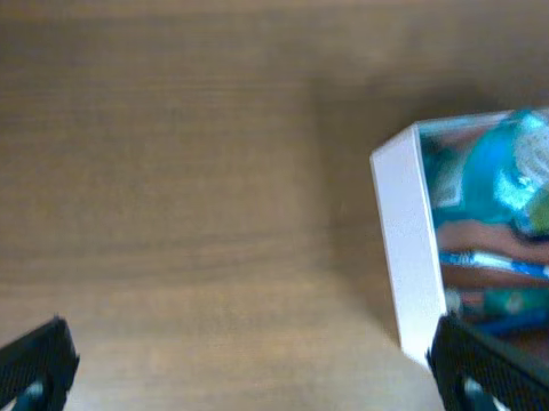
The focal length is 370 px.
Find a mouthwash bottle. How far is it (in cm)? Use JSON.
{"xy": [535, 153], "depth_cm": 21.3}
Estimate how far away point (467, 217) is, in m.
0.272
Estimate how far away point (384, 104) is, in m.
0.375
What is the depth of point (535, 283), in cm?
35.6
